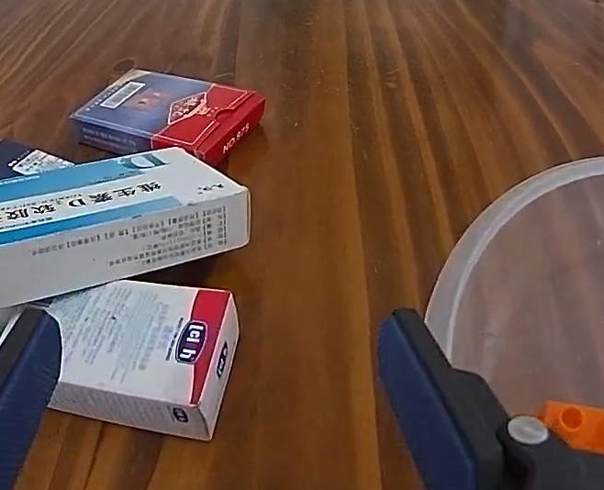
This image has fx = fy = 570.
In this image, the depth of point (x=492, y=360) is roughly eight inches.
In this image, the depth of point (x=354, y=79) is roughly thirteen inches.
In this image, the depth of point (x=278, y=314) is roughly eight inches.
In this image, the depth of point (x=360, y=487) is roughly six inches.
